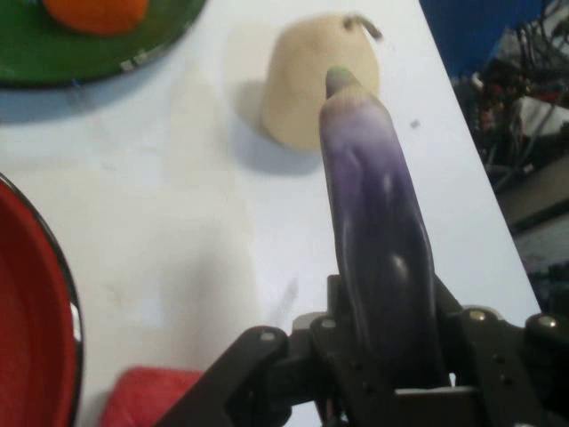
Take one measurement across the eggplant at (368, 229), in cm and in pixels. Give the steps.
Physical size ≈ 2.7 cm
Edge pixels: (335, 236), (423, 220)
Size in pixels = sqrt((423 - 335)^2 + (236 - 220)^2) = 89 px
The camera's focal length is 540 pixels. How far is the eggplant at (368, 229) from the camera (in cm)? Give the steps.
Depth = focal length * physical size / size in pixels = 540 * 2.7 / 89 = 16.4 cm
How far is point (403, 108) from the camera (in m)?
0.401
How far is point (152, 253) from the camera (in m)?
0.299
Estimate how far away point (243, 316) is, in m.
0.305
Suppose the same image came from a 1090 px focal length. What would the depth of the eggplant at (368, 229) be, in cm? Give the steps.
Depth = focal length * physical size / size in pixels = 1090 * 2.7 / 89 = 33.1 cm
